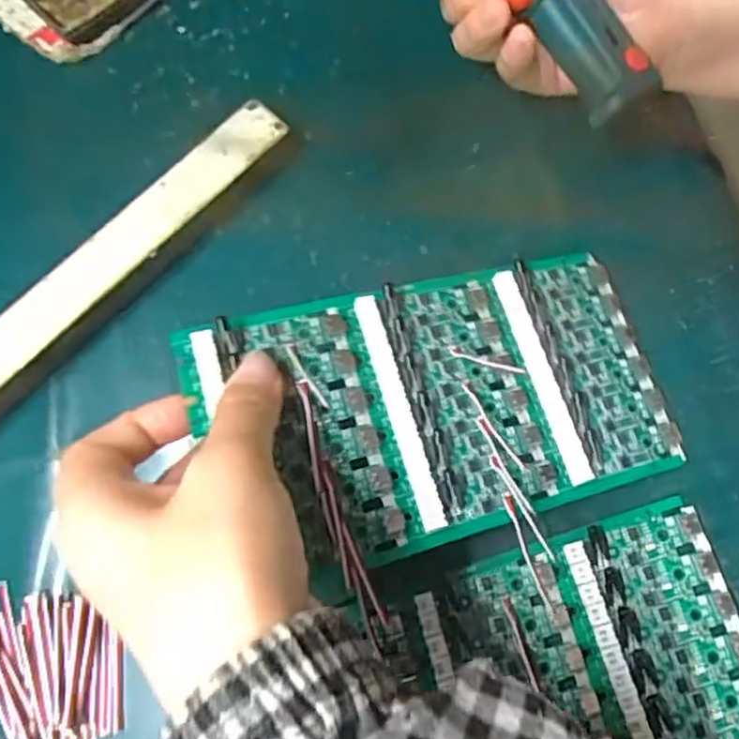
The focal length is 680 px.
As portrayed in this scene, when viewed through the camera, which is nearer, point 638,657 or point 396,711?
point 396,711

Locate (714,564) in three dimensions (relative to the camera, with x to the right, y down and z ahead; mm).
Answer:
(139, 79, 259)

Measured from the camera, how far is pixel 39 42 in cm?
38.7

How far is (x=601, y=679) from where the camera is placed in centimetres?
25.3

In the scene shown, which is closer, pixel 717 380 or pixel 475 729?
pixel 475 729

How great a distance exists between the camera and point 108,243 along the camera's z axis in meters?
0.33

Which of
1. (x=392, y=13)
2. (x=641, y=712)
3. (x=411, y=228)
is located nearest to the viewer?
(x=641, y=712)

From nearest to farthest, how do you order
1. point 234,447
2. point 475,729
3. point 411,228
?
point 475,729, point 234,447, point 411,228

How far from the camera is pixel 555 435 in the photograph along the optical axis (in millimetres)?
270

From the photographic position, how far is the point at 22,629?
0.939 feet

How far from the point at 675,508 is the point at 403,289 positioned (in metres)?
0.15

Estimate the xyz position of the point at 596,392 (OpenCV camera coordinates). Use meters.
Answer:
(0.098, 0.010, 0.280)

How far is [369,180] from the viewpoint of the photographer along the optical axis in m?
0.35

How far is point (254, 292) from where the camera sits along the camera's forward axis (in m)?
0.33

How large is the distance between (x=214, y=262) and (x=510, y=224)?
0.471ft

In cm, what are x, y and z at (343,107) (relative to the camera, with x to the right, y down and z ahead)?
(-1.3, -13.9, 36.1)

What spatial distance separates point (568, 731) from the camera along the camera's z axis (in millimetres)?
158

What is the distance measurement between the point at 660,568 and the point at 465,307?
134 mm

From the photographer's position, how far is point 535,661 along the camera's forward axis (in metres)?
0.26

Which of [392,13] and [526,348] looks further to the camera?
[392,13]

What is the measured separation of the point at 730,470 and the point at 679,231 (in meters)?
0.12

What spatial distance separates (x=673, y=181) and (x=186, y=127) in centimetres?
24.8

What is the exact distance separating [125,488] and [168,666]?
0.06 meters
